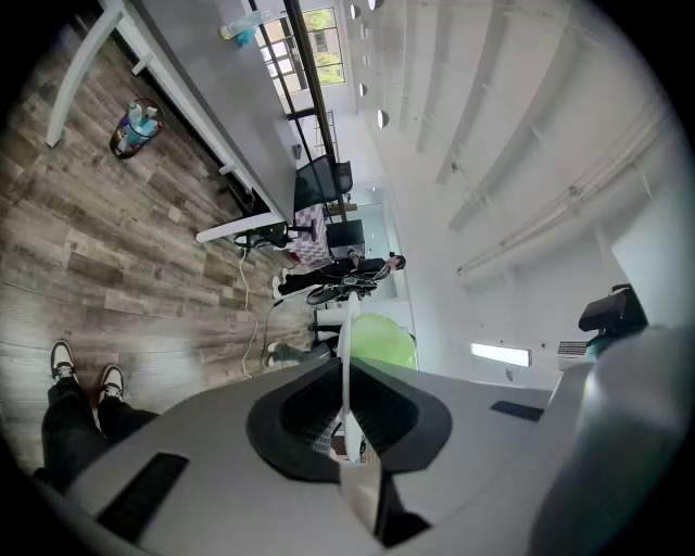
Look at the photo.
[request] Is the surface at 227,178 nearer than 1.8 metres to the camera or not? (Y/N)
[reply] Y
[request] Is the surface at 332,328 nearer than 1.9 metres to the camera or not? (Y/N)
[reply] N
[request] Is the surface at 265,249 nearer than 2.2 metres to the camera or not? (Y/N)
[reply] Y
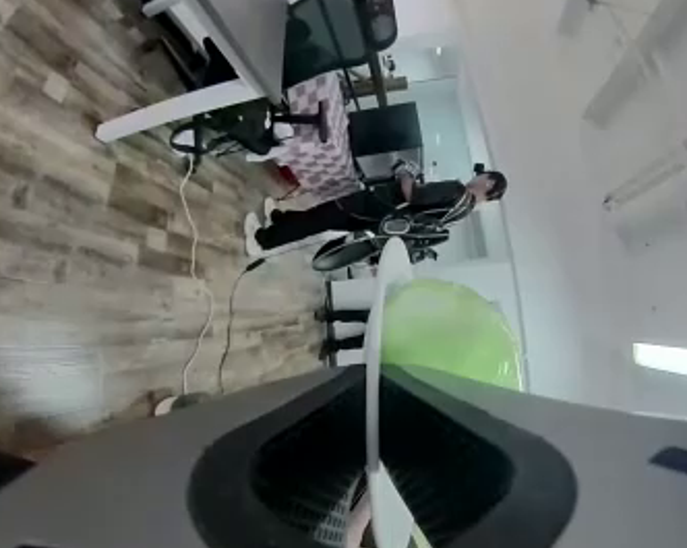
[request] Is the surface at 336,40 nearer than 2 metres to the camera or not? (Y/N)
[reply] Y
[request] Is the surface at 584,313 nearer than 6 metres to the camera or not? (Y/N)
[reply] Y
[request] Is the surface at 212,331 nearer than 1 metre to the camera or not? (Y/N)
[reply] N
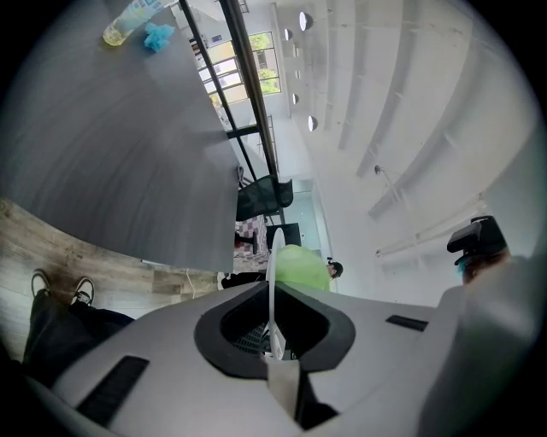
[request] Is the surface at 327,119 nearer than 7 metres to the camera or not? (Y/N)
[reply] Y
[request] Is the surface at 347,212 nearer than 1.8 metres to the camera or not? (Y/N)
[reply] N
[request] Is the surface at 349,241 nearer than 2.1 metres to the camera or not? (Y/N)
[reply] N
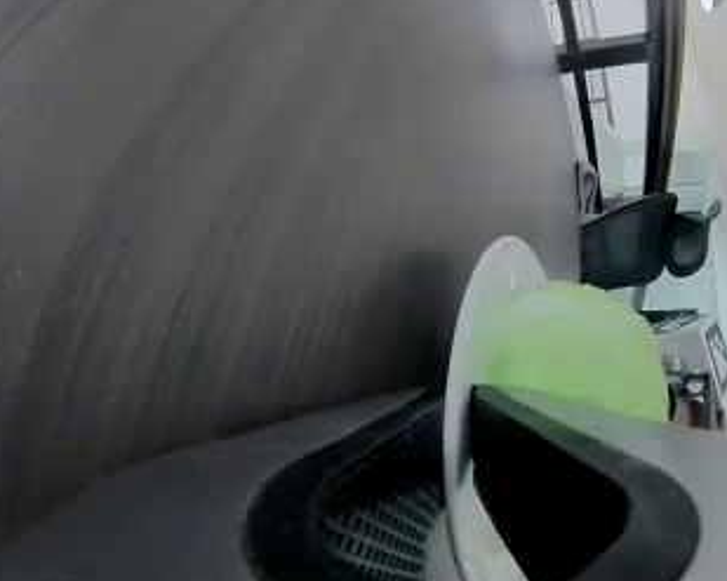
[request] Is the surface at 699,168 nearer than 1.4 metres to the camera or not? (Y/N)
[reply] N
[request] Is the surface at 659,29 nearer than 0.19 metres to the camera or not? (Y/N)
[reply] N
[request] Is the surface at 662,52 nearer than 0.3 metres to the camera or not? (Y/N)
[reply] N
